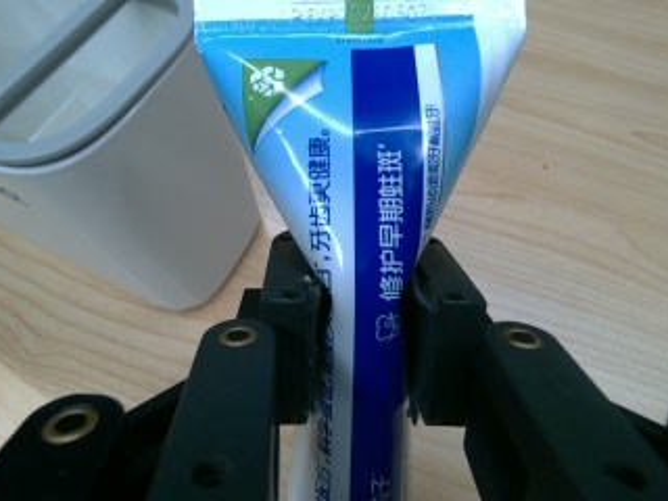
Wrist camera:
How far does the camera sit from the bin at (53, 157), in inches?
about 4.1 in

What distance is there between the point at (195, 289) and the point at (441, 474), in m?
about 0.121 m

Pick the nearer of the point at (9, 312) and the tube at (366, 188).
the tube at (366, 188)

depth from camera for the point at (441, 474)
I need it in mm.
about 171 mm

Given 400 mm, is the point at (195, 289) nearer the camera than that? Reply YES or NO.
YES

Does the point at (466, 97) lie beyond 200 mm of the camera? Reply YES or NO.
NO

